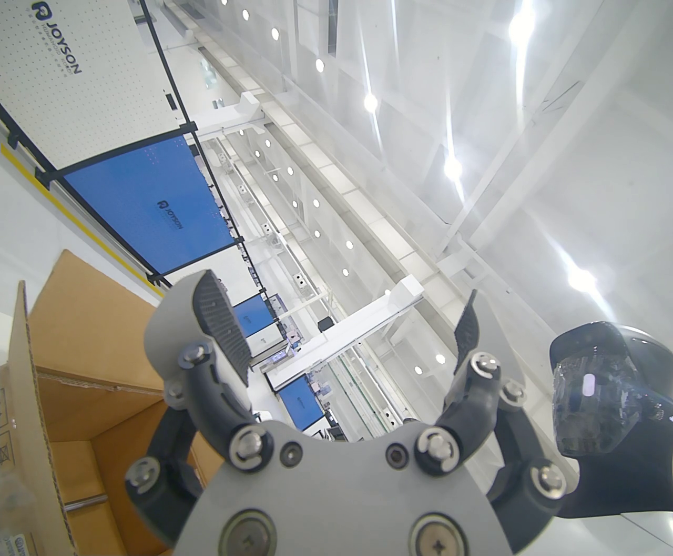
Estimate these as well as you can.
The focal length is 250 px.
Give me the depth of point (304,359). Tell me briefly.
About 5.99 m from the camera.
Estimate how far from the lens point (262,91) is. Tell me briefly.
Around 7.53 m.
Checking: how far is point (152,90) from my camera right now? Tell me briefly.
That's 1.59 m.
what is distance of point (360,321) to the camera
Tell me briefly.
About 6.18 m.
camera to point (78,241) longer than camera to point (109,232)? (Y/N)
N
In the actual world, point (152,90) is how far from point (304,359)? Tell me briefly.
About 5.47 m apart.
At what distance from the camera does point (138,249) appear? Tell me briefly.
2.41 m or so.
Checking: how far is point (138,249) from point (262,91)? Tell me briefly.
That's roughly 7.50 m.
